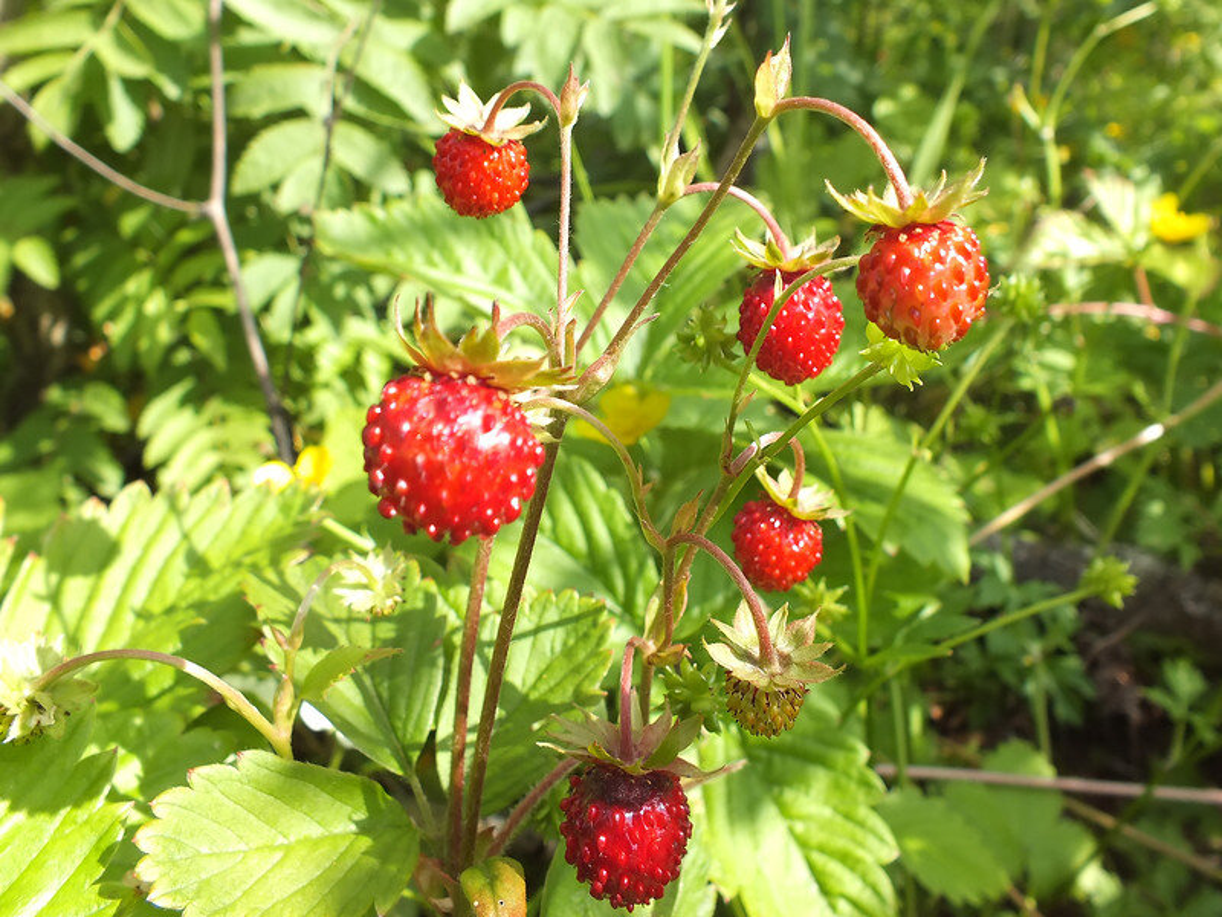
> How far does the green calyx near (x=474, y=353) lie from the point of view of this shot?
8.7 cm
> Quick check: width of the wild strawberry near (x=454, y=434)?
1.2 cm
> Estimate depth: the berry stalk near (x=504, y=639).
10.5 cm
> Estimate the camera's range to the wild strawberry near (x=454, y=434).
8.5 cm
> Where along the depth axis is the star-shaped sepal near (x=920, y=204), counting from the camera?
9.2 cm
